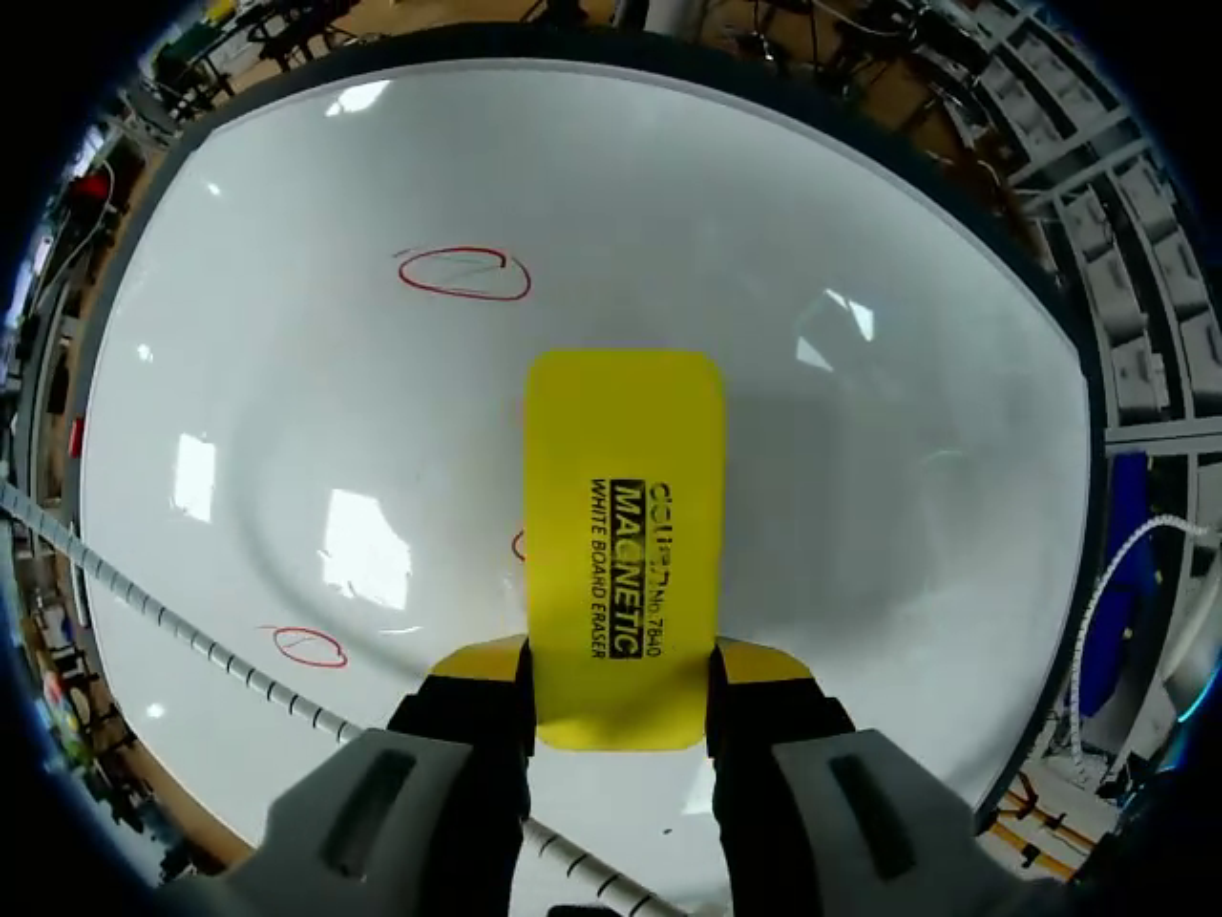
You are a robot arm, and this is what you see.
**Question:** I'd like to know the width of the yellow eraser at <625, 425>. Give it in meters. Digits only.
**Answer:** 0.042

**Question:** Depth reading at the small red scribble at <302, 644>? Give it in meters. Digits only.
**Answer:** 0.117

**Question:** how far away is the yellow eraser at <625, 425> from the camera in this shot
Give it in meters. Digits only.
**Answer:** 0.086

